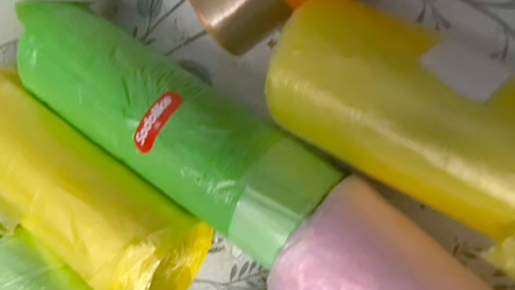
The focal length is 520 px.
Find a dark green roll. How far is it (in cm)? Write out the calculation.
Position in the image: (98, 79)
Opposite edges: (126, 165), (193, 74)
Apparent size = √((193 - 126)² + (165 - 74)²) = 113 px
True size ≈ 4.4 cm
Distance = focal length · true size / apparent size = 520 · 4.4 / 113 = 20.2 cm
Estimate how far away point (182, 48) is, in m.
0.239
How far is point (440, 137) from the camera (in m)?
0.161
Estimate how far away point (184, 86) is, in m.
0.206
